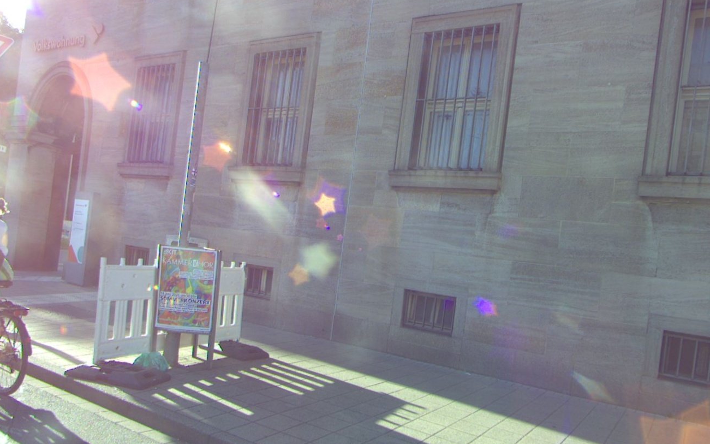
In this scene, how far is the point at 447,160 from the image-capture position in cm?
788

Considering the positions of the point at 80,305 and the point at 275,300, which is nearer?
the point at 275,300

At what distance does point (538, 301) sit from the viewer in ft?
21.8

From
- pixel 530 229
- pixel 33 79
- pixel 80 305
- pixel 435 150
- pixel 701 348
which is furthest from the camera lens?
pixel 33 79

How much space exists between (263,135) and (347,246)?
2.96 meters

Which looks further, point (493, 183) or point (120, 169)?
point (120, 169)

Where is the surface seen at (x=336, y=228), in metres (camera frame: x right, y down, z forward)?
(-0.27, 0.10, 8.51)

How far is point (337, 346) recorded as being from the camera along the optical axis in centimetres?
785

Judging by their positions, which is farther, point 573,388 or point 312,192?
point 312,192

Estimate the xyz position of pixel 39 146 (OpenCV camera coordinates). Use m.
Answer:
(-8.05, -1.81, 14.37)

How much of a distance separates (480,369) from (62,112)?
12911mm

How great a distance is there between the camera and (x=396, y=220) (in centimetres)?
792

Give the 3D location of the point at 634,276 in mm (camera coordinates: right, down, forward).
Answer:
(3241, 600, 6053)

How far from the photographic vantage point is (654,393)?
227 inches

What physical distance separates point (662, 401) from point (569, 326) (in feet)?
4.13

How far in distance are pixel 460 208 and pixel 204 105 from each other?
11.5 ft

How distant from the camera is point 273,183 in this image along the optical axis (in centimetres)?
931

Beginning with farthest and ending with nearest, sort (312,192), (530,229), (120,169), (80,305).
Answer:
(120,169) > (80,305) > (312,192) > (530,229)

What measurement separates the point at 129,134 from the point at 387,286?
7.01 m

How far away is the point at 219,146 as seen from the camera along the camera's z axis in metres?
10.2

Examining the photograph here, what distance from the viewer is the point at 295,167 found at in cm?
903

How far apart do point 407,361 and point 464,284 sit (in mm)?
1302

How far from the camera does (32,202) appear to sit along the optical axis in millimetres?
14310
